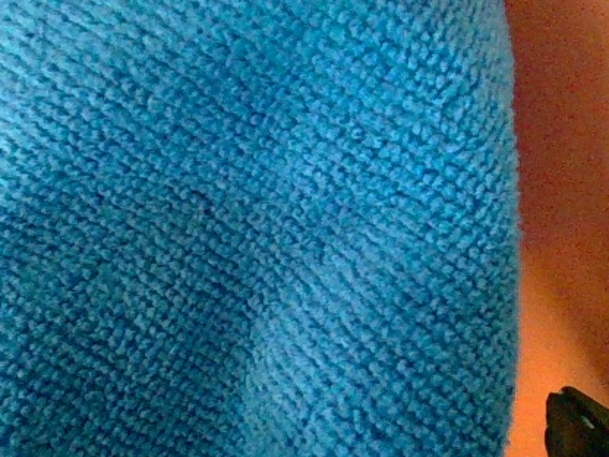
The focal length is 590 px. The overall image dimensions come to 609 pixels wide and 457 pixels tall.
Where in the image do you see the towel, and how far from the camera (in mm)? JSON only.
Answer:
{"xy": [230, 265], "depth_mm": 78}

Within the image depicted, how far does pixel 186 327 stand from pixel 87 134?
0.03m

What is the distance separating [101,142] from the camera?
71 mm

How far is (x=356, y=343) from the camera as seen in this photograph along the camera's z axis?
7.1cm

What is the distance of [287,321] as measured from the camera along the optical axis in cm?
7.6

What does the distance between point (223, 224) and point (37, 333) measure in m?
0.03

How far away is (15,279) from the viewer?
0.07 meters

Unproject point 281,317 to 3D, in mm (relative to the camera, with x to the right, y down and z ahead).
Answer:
(-3, 12, 77)

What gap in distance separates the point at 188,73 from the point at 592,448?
0.08 meters

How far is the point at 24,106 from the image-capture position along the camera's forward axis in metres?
0.07

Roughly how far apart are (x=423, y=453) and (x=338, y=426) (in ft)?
0.03

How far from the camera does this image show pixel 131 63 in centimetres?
7.1

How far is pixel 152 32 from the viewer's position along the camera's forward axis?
71 mm

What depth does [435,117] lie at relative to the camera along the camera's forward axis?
74 millimetres

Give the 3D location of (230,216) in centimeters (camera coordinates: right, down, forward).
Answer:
(-1.0, -0.2, 7.7)
